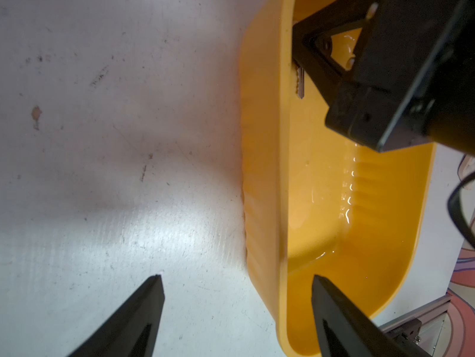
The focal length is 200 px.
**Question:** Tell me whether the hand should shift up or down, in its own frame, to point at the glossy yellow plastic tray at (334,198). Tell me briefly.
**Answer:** Move down.

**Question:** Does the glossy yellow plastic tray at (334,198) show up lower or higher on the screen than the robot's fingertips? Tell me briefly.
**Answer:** The glossy yellow plastic tray at (334,198) is higher in the photo.

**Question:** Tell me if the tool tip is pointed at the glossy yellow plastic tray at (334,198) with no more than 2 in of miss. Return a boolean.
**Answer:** false

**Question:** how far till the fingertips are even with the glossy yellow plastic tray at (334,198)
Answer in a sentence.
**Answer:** Depth-wise, along the approach, the glossy yellow plastic tray at (334,198) lies in front of the fingers by 4.8 in.

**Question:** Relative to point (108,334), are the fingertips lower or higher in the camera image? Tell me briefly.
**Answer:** The fingertips are higher in the camera image.

